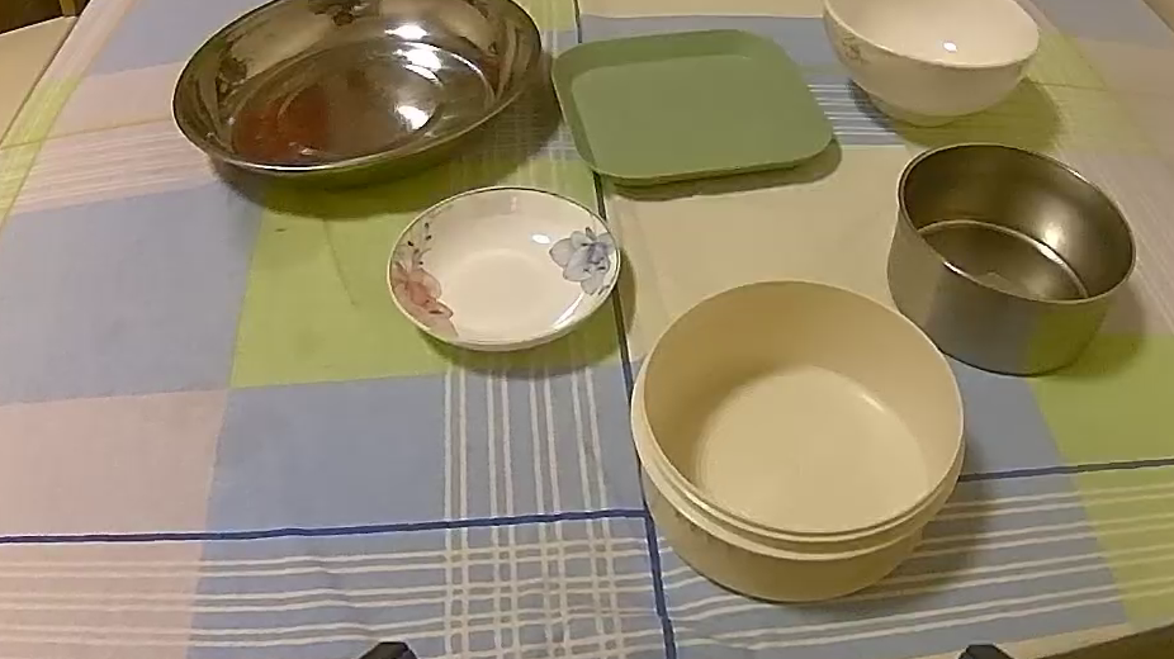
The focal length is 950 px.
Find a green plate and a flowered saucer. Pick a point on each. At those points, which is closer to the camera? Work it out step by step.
Green plate: pixel (691, 103), depth ≈ 52.0 cm
Flowered saucer: pixel (507, 266), depth ≈ 43.5 cm
Comparison: 43.5 < 52.0
Closer: flowered saucer
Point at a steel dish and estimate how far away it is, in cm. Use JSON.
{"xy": [359, 75], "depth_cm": 52.6}
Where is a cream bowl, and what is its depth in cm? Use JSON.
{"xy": [800, 442], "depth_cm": 37.7}
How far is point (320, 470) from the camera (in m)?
0.362
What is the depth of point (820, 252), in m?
0.454
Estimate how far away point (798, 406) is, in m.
0.387
